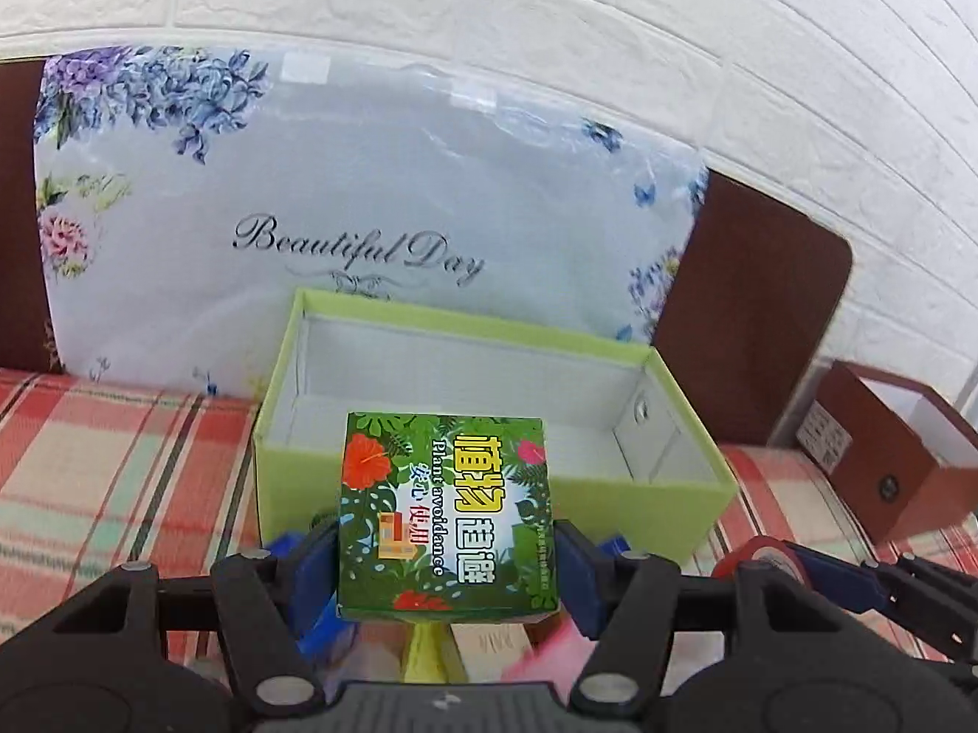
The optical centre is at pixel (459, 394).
Q1. What is the position of the green pack in inches, measured from the camera along the axes x right, y up, z backward?
A1. (0.0, -1.1, -5.5)

